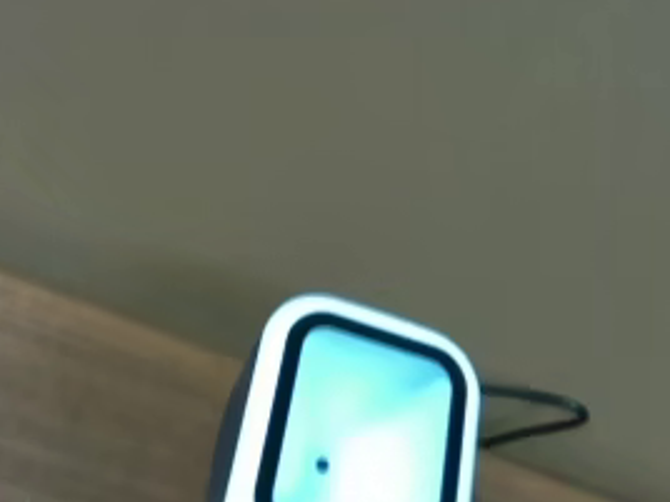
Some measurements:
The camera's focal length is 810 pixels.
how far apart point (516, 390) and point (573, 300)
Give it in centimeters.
6.1 cm
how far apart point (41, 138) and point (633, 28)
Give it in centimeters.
23.2 cm
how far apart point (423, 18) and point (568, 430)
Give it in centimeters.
22.7 cm
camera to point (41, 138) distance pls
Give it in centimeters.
34.3 cm
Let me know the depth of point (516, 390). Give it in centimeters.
39.2 cm
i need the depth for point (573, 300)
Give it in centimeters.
35.8 cm
